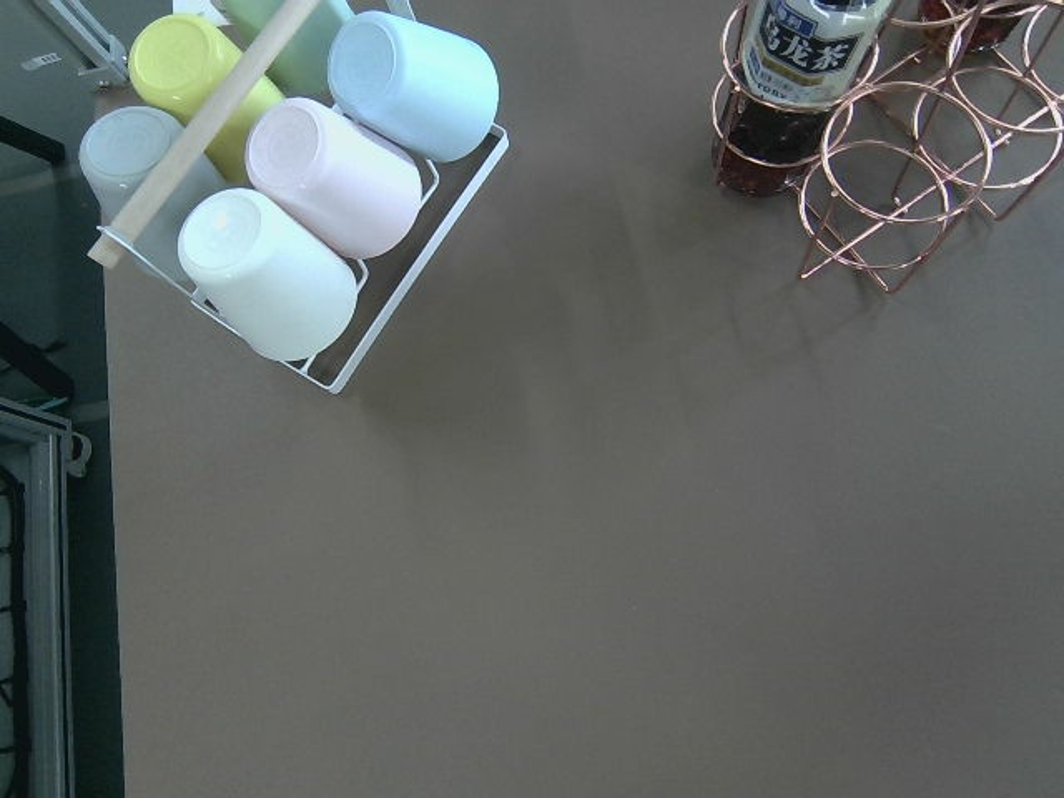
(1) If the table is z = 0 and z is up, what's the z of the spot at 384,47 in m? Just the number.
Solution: 0.160
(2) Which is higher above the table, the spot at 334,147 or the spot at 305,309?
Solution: spot at 334,147
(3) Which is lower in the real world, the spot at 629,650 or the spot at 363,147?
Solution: spot at 629,650
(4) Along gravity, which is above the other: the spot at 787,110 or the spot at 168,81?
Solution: spot at 168,81
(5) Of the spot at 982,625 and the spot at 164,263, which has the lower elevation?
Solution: spot at 982,625
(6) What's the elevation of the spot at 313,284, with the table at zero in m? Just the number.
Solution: 0.121
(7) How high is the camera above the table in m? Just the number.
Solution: 0.504
